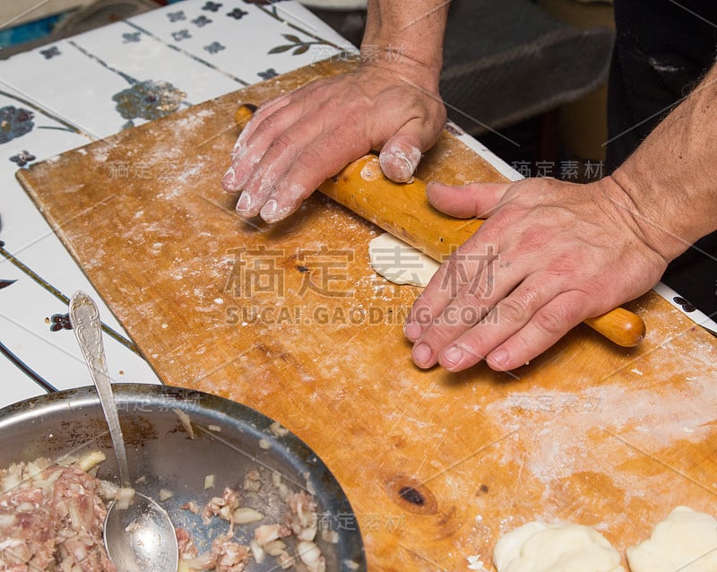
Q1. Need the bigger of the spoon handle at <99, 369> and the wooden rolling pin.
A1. The wooden rolling pin

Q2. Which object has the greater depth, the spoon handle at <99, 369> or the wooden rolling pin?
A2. The wooden rolling pin

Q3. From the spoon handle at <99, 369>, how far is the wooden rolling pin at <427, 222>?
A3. 29.0 cm

